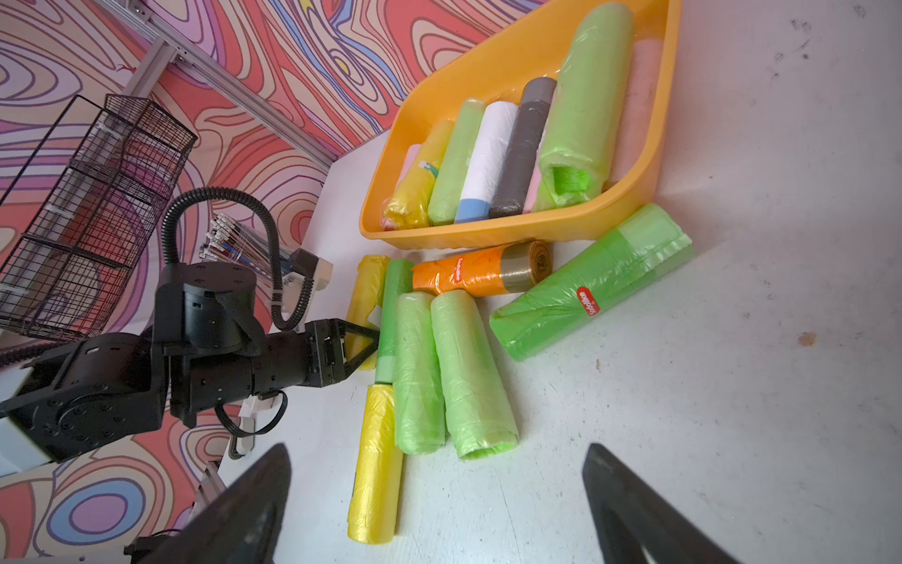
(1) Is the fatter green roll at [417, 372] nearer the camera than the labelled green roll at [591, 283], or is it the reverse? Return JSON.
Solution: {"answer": "labelled green roll"}
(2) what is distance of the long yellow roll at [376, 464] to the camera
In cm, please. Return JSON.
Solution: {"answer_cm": 31.4}
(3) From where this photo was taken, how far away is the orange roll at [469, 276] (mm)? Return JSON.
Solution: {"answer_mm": 318}
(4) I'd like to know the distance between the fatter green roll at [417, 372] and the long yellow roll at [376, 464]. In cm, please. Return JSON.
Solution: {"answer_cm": 9.7}
